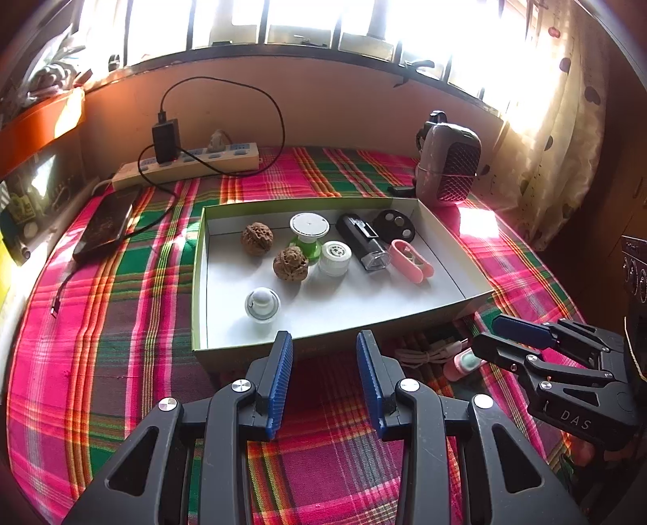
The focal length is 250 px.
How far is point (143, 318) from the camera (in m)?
0.161
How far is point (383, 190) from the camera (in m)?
0.363
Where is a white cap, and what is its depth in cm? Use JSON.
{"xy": [335, 258], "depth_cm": 20.7}
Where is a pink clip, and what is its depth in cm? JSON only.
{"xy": [410, 261], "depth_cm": 22.0}
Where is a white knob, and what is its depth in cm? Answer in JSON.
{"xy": [262, 305], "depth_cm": 17.0}
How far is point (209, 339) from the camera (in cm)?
15.9
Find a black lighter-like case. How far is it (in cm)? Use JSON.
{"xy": [361, 242], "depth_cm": 22.7}
